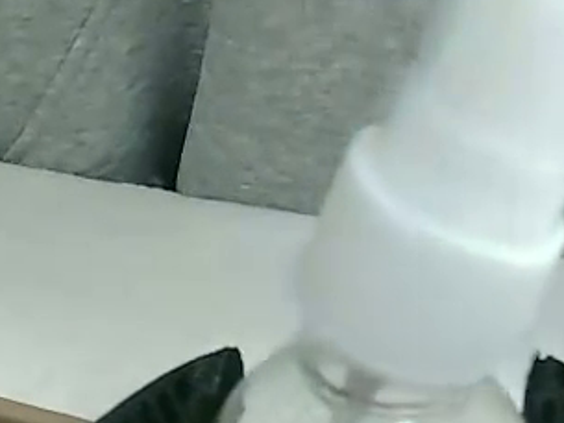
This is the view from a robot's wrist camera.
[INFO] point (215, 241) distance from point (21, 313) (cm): 7.0
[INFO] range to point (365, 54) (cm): 25.7
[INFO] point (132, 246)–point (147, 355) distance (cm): 5.7
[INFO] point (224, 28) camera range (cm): 27.1
